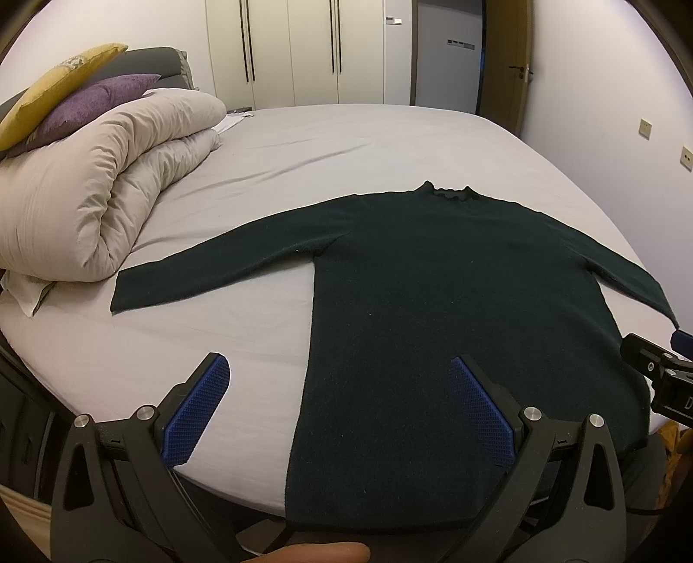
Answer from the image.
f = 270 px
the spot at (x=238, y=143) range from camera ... 35.0 in
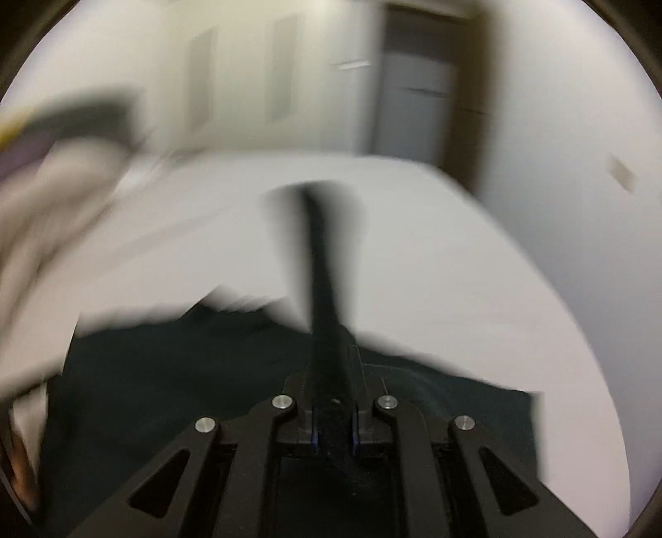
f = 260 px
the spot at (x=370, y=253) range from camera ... 15.7 in
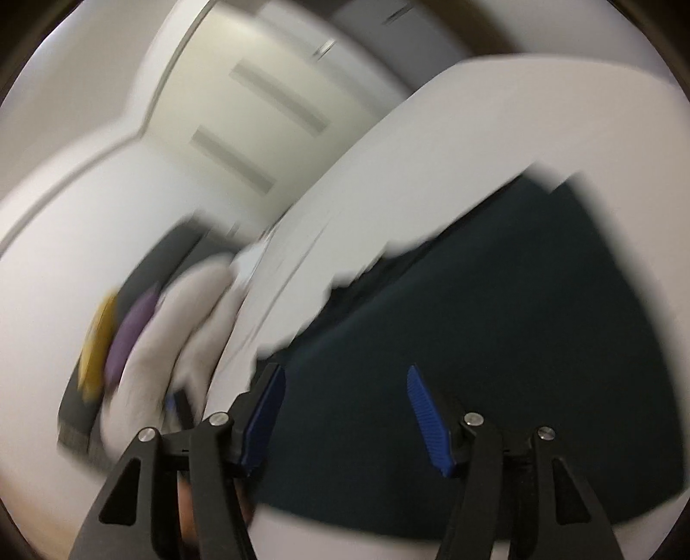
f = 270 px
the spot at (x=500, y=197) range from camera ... 8.8 in
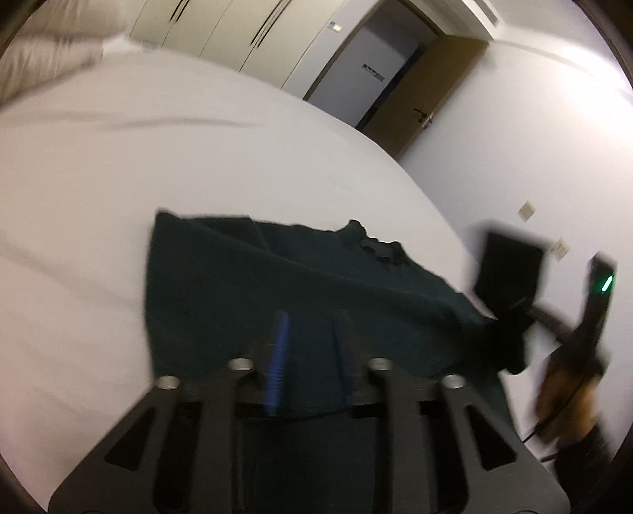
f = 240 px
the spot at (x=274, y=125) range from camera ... 19.4 in
